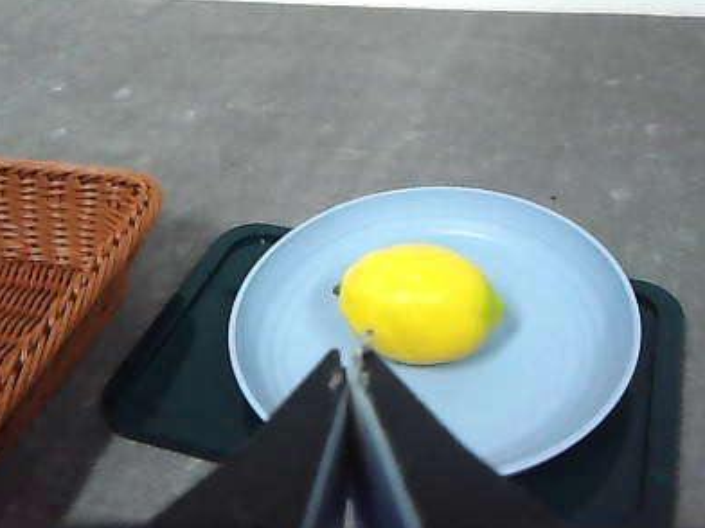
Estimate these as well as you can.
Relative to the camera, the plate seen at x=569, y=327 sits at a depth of 0.404 m.
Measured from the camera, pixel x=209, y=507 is 0.083 m away.
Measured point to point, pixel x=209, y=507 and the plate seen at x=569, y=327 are 0.344 m apart.
